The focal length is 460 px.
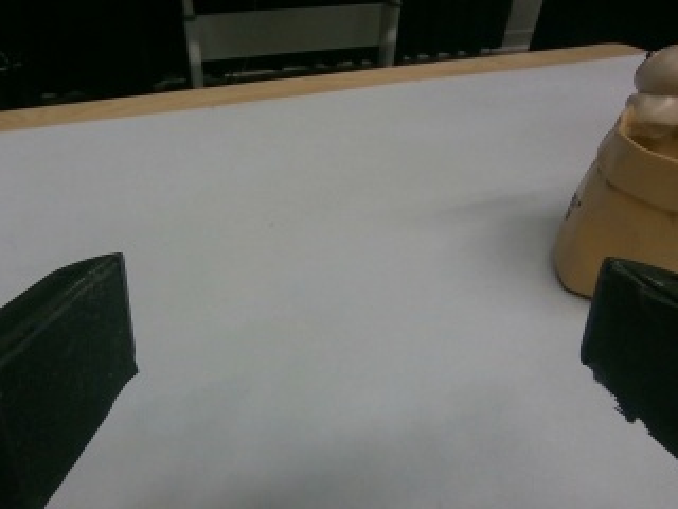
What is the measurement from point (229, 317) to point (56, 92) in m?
1.938

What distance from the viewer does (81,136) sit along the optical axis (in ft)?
1.102

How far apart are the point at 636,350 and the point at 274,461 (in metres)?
0.121

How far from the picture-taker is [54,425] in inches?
2.36

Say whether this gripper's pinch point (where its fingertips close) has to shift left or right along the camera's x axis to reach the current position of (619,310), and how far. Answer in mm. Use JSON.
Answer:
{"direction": "right", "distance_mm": 47}

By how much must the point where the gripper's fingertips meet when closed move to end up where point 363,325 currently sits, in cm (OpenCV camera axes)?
(0.8, 2.5, 9.7)

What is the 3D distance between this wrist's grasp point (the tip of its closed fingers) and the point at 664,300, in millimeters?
62

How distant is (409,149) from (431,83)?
145 millimetres

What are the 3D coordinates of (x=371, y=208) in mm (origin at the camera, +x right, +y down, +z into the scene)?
(20, -28, 282)

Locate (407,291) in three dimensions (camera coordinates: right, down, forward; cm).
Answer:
(3.4, 1.8, 22.9)

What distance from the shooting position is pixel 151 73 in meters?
1.727

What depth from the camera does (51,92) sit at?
5.592 ft

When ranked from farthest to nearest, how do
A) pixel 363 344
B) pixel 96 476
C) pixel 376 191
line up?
pixel 376 191 > pixel 363 344 > pixel 96 476

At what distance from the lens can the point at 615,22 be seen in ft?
3.531

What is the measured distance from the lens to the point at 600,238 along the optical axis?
20.9 centimetres

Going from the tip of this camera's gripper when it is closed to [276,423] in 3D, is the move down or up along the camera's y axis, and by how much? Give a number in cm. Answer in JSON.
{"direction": "down", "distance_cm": 5.6}

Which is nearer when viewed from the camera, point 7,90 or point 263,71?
point 7,90

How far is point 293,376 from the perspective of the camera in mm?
187

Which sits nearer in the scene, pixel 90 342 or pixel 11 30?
pixel 90 342

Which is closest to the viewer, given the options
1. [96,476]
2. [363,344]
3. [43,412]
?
[43,412]

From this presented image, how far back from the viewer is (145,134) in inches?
13.48

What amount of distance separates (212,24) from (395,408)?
1717 millimetres

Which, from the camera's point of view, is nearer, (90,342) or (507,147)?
(90,342)

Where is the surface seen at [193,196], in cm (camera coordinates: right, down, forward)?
(-9.1, -3.6, 28.3)

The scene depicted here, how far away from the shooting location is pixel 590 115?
1.345 ft

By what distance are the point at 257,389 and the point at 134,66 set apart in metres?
1.833

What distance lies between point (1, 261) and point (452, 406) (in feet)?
0.761
